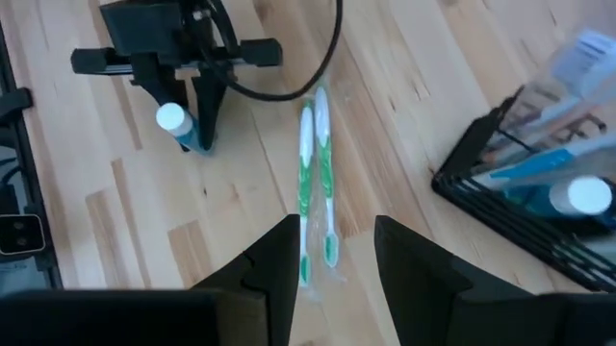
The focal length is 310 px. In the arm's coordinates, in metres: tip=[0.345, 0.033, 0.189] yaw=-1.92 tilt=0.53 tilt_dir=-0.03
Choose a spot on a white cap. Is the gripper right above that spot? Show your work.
White cap: at (174, 119)
Going straight down, the gripper lands at: (356, 222)
Offset right in the picture ~ -0.140 m
Offset up in the picture ~ 0.082 m
Picture right, in the arm's axes = (cos(yaw), sin(yaw)) = (cos(-1.92), sin(-1.92)) = (-0.342, -0.940)
Picture up, in the arm's axes = (-sin(yaw), cos(yaw)) = (0.940, -0.342)
Move = offset right * picture right + offset up * picture up = -0.140 * (-0.342, -0.940) + 0.082 * (0.940, -0.342) = (0.125, 0.104) m
Target = tip + move = (0.345, 0.033) + (0.125, 0.104) = (0.470, 0.137) m
Distance to move = sqrt(0.125**2 + 0.104**2) = 0.163 m
Lined up (within 0.02 m)? 0.163 >= 0.02, so no
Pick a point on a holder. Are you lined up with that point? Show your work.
Holder: at (546, 236)
Going straight down, the gripper lands at: (356, 222)
Offset right in the picture ~ 0.137 m
Offset up in the picture ~ -0.009 m
Picture right, in the arm's axes = (cos(yaw), sin(yaw)) = (cos(-1.92), sin(-1.92)) = (-0.342, -0.940)
Picture up, in the arm's axes = (-sin(yaw), cos(yaw)) = (0.940, -0.342)
Move = offset right * picture right + offset up * picture up = 0.137 * (-0.342, -0.940) + (-0.009) * (0.940, -0.342) = (-0.055, -0.126) m
Target = tip + move = (0.345, 0.033) + (-0.055, -0.126) = (0.290, -0.093) m
Distance to move = sqrt((-0.055)**2 + (-0.126)**2) = 0.137 m
Lined up (within 0.02 m)? 0.137 >= 0.02, so no
